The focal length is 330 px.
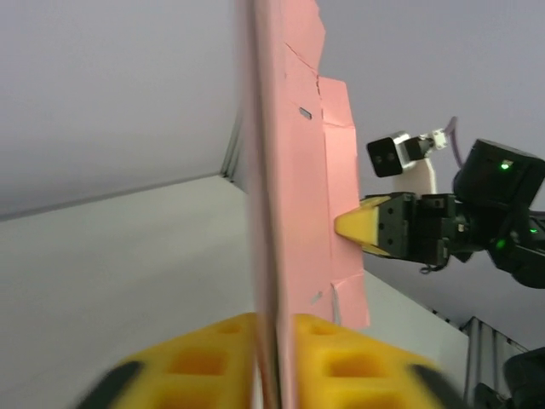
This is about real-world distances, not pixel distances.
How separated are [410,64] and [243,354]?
2.314 feet

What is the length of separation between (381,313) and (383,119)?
0.389m

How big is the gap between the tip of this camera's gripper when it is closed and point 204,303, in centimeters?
44.8

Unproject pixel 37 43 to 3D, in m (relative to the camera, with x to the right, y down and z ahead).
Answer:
(-0.321, -0.222, 0.456)

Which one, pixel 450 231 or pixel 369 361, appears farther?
pixel 450 231

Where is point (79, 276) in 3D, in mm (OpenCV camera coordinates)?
(-274, 103, 477)

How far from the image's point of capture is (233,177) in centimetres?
95.1

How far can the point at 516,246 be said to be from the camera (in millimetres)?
305

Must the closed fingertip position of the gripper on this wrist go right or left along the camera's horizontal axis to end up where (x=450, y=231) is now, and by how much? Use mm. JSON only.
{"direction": "right", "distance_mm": 155}

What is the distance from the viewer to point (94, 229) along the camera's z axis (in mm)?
572

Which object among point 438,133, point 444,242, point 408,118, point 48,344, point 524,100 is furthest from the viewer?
point 408,118

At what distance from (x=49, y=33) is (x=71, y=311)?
38.1 cm

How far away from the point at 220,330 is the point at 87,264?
50.0 centimetres

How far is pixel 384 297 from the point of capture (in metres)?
0.689

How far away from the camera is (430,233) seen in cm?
29.0

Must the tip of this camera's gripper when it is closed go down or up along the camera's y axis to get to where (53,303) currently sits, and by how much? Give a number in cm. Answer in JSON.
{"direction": "down", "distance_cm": 9.3}

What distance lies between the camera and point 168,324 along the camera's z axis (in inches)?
18.07

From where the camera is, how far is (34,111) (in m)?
0.499

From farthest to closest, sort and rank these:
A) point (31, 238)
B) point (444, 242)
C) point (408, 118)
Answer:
1. point (408, 118)
2. point (31, 238)
3. point (444, 242)

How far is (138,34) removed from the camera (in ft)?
1.841

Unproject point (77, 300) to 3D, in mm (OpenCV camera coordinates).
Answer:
(-257, 128, 441)

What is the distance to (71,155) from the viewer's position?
1.917 ft

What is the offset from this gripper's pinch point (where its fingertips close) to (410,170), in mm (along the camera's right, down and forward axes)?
(133, -67, 226)

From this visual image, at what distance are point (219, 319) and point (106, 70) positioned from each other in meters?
0.444

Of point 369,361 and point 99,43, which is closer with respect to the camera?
point 369,361

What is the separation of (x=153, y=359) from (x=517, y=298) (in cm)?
81.5

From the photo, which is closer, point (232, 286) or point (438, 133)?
point (438, 133)
